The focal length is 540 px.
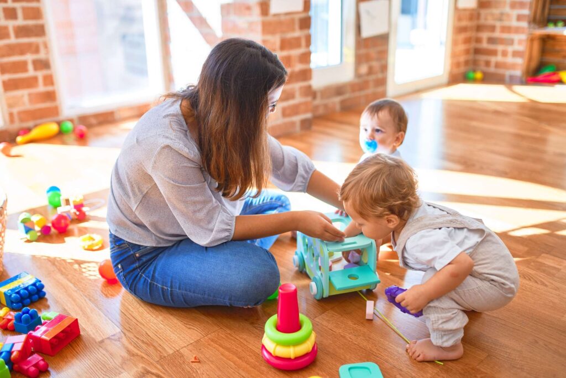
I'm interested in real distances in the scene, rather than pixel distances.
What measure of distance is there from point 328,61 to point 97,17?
1.42 metres

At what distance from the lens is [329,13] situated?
333 centimetres

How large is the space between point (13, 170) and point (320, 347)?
1808 millimetres

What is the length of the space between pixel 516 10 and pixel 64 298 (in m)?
3.94

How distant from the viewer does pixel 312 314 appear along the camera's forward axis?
1388 millimetres

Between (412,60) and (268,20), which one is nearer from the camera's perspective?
(268,20)

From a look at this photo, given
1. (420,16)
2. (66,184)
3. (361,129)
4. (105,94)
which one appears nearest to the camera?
(361,129)

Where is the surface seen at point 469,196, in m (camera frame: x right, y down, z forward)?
(0.73, 0.03, 2.11)

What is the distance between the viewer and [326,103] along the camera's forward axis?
11.2 feet

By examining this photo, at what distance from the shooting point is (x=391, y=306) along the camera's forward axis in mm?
1413

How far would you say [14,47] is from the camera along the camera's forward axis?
274 cm

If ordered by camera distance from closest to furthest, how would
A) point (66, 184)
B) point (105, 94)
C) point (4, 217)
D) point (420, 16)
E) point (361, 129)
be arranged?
point (4, 217) → point (361, 129) → point (66, 184) → point (105, 94) → point (420, 16)

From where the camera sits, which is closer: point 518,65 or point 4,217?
point 4,217

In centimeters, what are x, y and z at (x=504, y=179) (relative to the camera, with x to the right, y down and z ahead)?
(94, -4, 228)

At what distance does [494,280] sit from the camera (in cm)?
120

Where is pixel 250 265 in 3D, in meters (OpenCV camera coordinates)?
(-0.08, 0.19, 1.33)

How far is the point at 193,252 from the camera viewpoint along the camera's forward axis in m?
1.36

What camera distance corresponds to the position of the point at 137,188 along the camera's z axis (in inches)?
51.9

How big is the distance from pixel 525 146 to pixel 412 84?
56.1 inches

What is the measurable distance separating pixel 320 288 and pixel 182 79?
7.12 feet

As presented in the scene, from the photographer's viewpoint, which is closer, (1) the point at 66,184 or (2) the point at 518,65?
(1) the point at 66,184

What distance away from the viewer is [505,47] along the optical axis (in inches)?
168

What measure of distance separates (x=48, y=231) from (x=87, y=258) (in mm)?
246
